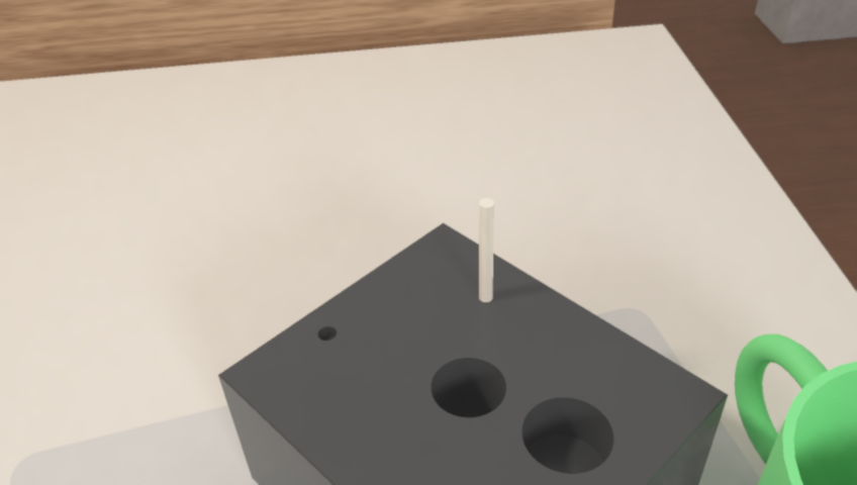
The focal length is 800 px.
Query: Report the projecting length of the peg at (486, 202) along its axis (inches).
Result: 1.8
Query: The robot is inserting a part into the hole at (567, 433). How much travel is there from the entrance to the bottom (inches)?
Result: 0.8
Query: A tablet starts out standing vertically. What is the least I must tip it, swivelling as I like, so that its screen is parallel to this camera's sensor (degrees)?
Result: 41
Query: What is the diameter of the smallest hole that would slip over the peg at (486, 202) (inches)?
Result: 0.2
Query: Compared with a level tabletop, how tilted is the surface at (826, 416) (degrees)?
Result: 90
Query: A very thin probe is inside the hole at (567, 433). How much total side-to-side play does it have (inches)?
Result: 1.1
